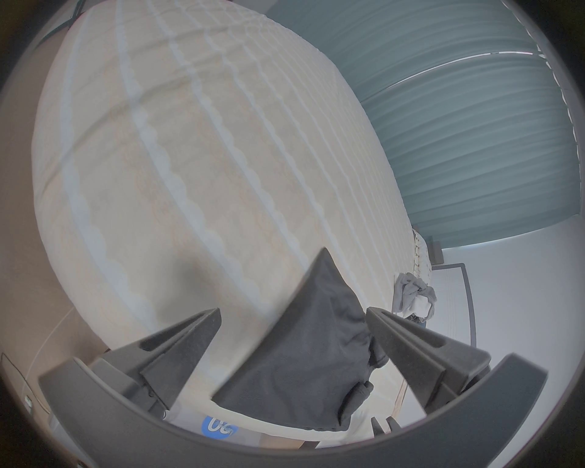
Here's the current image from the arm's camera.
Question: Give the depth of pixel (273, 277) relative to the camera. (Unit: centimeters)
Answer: About 16.5 centimeters.

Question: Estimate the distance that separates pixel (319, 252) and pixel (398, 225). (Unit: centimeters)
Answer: About 71.4 centimeters.

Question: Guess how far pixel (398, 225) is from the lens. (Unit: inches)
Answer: About 28.3 inches.

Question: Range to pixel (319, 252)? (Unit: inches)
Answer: About 8.9 inches.

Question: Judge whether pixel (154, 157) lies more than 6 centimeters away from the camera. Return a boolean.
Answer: True

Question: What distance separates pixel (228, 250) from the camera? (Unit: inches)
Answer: About 5.4 inches.

